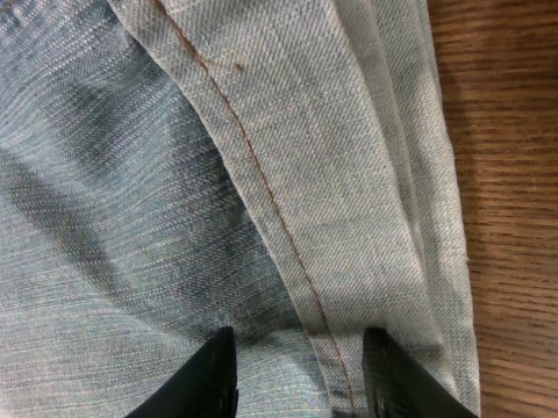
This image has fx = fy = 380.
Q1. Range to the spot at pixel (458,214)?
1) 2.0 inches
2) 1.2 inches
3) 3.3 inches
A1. 3

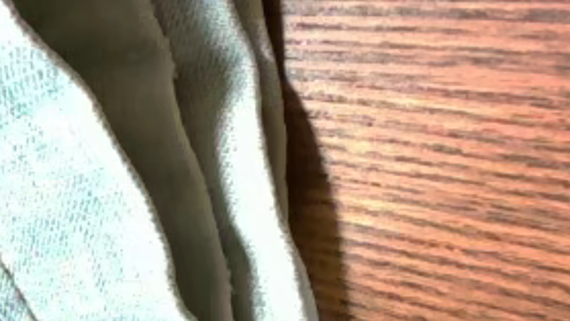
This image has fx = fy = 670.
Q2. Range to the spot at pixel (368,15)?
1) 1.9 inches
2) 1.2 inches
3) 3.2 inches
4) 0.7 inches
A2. 3

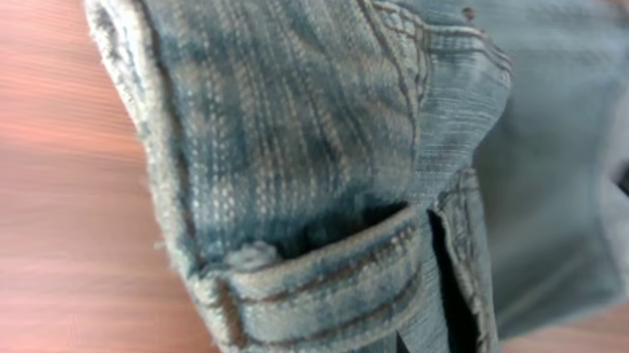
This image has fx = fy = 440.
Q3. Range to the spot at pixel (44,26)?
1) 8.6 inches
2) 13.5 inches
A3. 1

